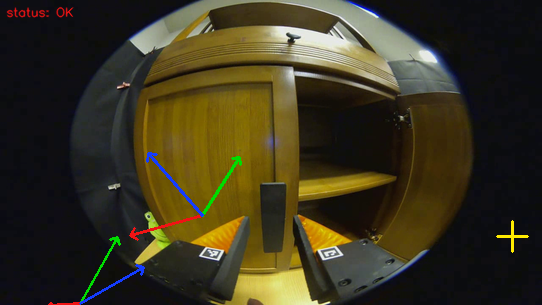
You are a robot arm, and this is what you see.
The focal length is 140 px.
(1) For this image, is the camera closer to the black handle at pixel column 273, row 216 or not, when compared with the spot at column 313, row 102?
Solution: yes
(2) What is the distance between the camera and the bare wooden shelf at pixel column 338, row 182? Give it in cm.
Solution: 23.4
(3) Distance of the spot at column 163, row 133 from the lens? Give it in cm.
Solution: 15.9
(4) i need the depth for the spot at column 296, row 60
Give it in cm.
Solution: 15.6
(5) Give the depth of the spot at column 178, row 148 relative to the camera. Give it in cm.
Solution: 16.6
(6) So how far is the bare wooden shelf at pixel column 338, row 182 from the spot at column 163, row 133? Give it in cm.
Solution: 32.1
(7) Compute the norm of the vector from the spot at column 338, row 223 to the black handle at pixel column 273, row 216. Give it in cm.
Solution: 44.5
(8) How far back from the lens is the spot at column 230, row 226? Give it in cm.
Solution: 11.3
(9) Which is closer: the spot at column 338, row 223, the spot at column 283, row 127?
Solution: spot at column 283, row 127
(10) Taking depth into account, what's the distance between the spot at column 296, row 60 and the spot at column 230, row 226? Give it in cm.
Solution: 25.9
